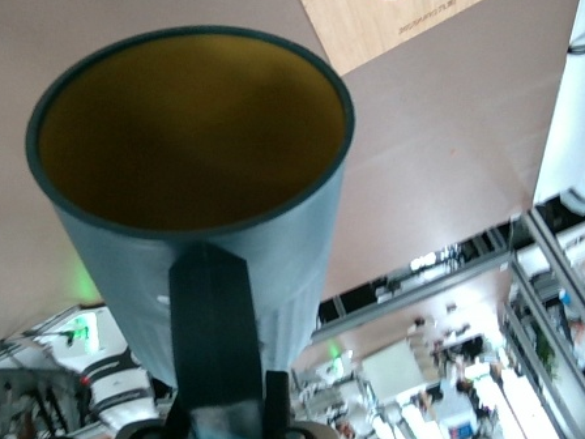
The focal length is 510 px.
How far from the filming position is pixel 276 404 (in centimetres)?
13.5

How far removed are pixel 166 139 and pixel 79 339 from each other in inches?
38.52

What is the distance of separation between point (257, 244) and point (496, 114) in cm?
89.2

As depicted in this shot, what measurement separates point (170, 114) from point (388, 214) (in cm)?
103.6

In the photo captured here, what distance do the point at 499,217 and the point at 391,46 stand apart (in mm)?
1013

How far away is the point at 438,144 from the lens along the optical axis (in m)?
0.929

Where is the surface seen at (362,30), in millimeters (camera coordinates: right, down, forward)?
(78, -213, 577)

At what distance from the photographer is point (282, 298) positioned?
13.4 cm

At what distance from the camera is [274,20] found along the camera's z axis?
53.5cm

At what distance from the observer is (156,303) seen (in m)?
0.125

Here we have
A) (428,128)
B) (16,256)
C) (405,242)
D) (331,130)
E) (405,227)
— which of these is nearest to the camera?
(331,130)

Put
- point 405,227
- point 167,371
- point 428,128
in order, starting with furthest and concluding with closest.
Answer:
point 405,227, point 428,128, point 167,371

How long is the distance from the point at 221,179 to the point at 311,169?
0.128 feet

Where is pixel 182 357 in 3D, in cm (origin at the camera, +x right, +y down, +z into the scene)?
(-2.3, 2.9, 10.3)

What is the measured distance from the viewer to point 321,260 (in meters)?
0.143

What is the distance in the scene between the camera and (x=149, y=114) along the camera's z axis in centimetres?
15.5

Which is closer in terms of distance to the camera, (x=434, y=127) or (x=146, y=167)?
(x=146, y=167)

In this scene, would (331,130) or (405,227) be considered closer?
(331,130)

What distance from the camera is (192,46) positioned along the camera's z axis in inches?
5.65

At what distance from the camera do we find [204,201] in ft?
0.598

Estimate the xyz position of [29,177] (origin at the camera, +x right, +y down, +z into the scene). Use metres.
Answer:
(-0.328, -0.053, 0.612)

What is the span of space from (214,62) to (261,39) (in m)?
0.016

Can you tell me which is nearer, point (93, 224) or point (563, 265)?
point (93, 224)
